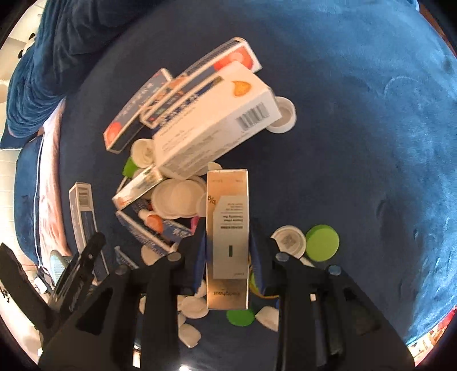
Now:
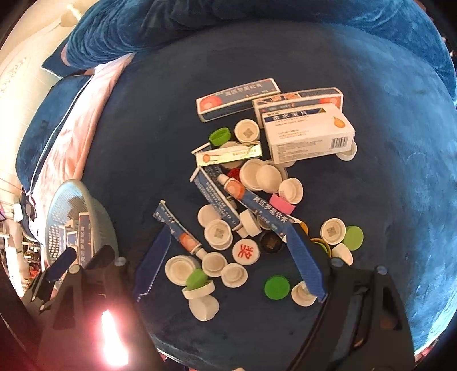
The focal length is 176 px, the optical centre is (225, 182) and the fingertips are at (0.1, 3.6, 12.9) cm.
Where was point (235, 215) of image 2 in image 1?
[166, 252]
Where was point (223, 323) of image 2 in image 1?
[211, 345]
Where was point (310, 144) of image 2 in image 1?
[205, 143]
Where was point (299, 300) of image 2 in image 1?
[269, 325]
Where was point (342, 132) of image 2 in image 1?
[247, 102]
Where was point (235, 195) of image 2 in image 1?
[157, 231]
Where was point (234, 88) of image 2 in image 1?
[129, 103]
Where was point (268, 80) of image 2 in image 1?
[158, 73]
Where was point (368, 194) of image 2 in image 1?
[331, 170]
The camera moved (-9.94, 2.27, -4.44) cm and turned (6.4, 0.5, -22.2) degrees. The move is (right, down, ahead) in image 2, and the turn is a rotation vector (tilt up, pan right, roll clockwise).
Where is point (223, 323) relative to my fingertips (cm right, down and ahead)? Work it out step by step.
Same point in image 1: (211, 345)
Lens distortion: too large to triangulate
Depth ≈ 17.2 cm
Right of the camera ≈ -0.3 cm
Down from the camera ≈ 18.2 cm
From the fingertips = (right, down, depth) - fingertips = (-0.3, 18.2, 17.2) - (0.1, 3.6, 12.9) = (-0.4, 14.6, 4.3) cm
Between the fingers? no
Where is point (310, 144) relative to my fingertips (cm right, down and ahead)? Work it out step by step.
Same point in image 1: (205, 143)
Lens distortion: too large to triangulate
Depth ≈ 17.5 cm
Right of the camera ≈ 9.3 cm
Down from the camera ≈ -4.1 cm
From the fingertips = (right, down, depth) - fingertips = (9.3, -4.1, 17.5) - (0.1, 3.6, 12.9) = (9.2, -7.7, 4.6) cm
Between the fingers? no
